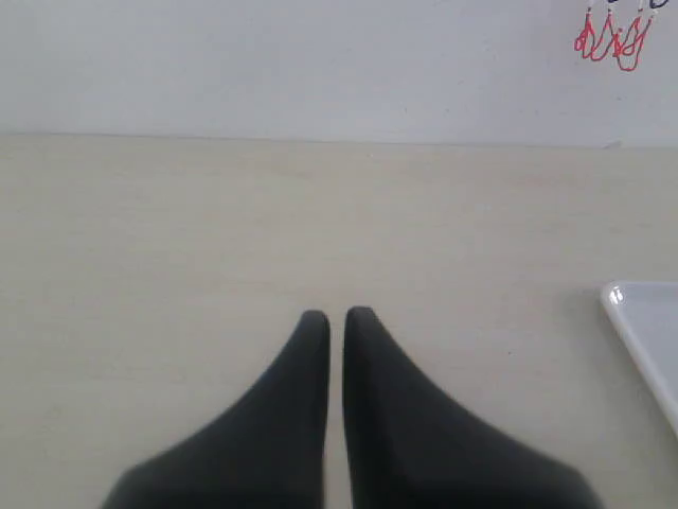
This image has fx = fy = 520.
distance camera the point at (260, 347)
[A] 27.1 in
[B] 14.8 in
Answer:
B
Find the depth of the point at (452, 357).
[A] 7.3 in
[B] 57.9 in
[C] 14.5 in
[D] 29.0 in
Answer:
C
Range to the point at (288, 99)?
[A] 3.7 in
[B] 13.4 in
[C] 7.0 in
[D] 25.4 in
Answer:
D
